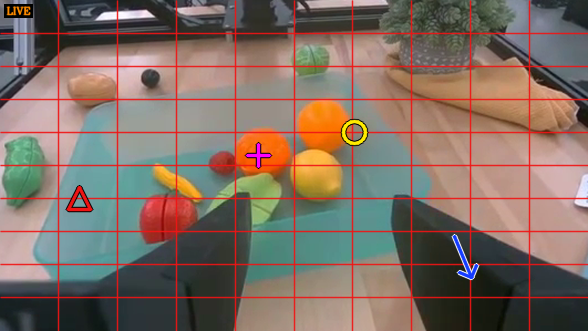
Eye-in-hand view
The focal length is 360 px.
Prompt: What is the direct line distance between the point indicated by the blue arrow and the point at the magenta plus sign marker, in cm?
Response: 26.6 cm

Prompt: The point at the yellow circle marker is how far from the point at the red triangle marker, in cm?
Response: 25.2 cm

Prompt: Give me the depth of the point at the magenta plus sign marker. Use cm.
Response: 32.5 cm

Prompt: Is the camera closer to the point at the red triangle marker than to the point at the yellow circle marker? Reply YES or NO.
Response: YES

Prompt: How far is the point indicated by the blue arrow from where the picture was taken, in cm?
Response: 6.9 cm

